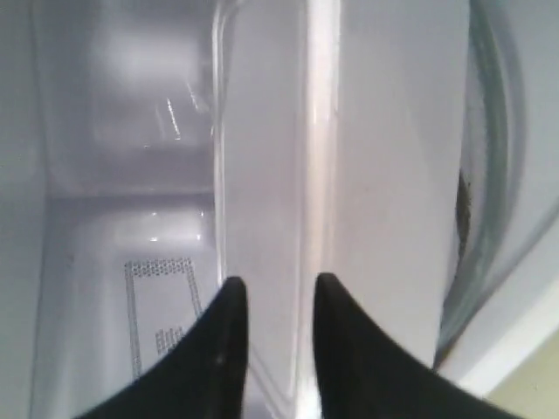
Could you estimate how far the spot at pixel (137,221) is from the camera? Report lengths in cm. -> Approximately 38.3 cm.
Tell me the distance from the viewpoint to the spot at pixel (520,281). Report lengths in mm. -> The camera is 158 mm from the spot at pixel (520,281).
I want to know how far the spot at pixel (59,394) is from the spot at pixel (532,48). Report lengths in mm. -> About 313 mm apart.
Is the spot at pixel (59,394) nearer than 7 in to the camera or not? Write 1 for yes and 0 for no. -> 0
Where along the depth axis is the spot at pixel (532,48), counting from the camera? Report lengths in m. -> The depth is 0.146 m.
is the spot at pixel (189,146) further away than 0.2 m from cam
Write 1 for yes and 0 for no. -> 1
